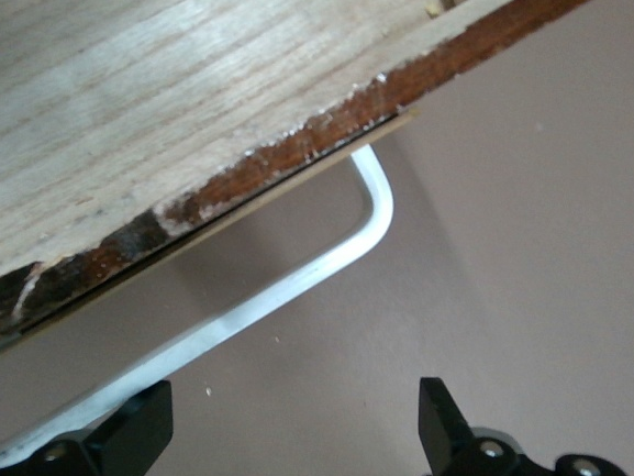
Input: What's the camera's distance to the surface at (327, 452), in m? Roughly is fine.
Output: approx. 0.28 m
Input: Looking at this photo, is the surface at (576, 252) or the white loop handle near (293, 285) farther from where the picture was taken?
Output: the surface at (576, 252)
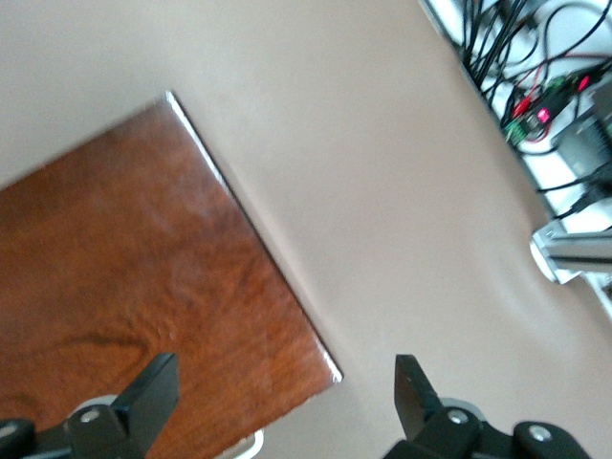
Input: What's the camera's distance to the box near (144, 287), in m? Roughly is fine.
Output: approx. 0.27 m
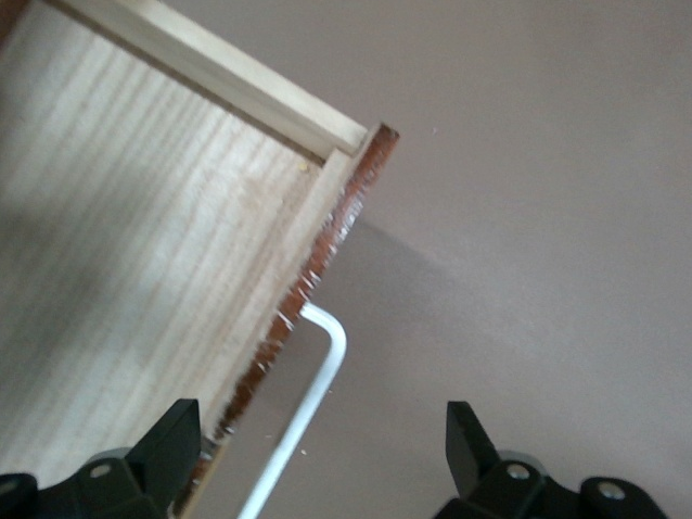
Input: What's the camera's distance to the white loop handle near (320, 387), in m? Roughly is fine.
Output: approx. 0.35 m
